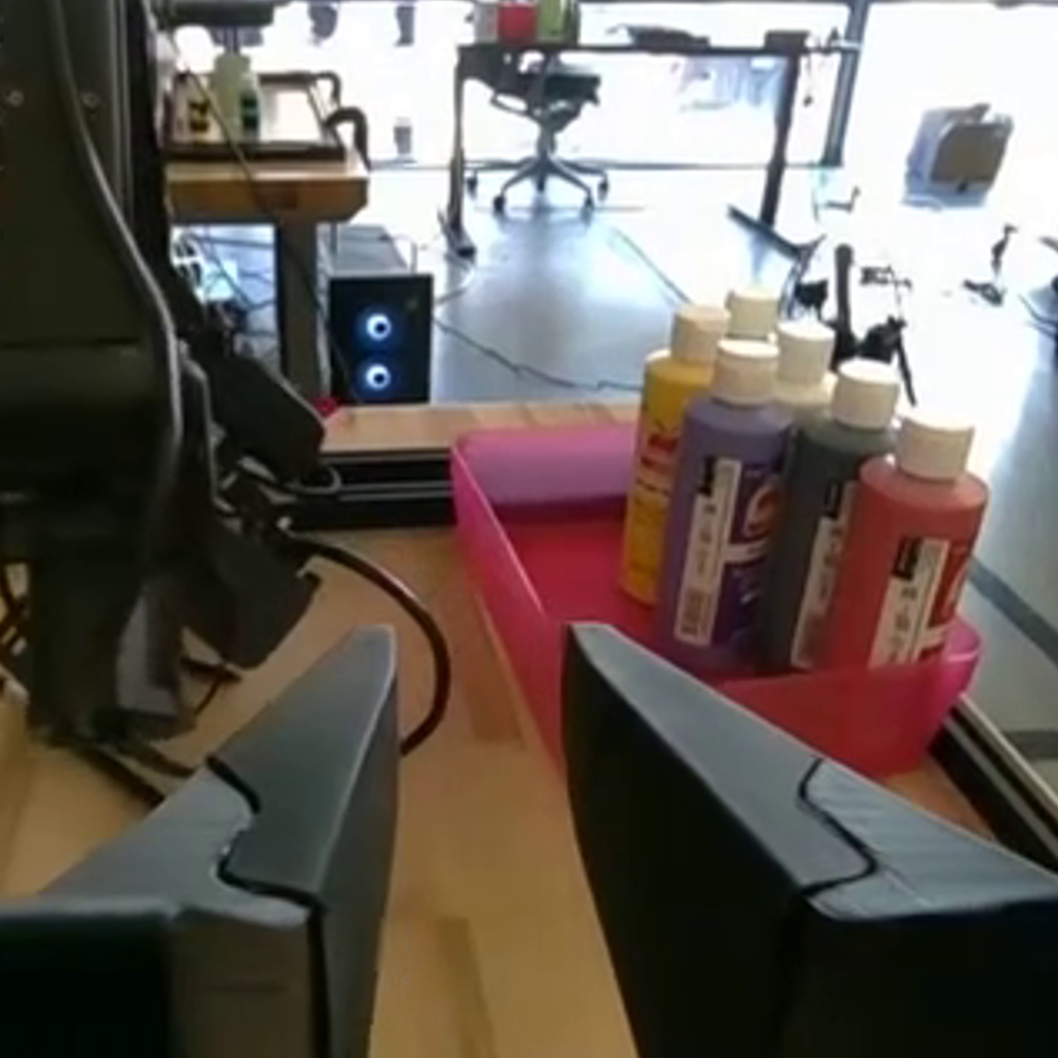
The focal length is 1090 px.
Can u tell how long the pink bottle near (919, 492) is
0.106 m.
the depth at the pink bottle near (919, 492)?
0.429 m.
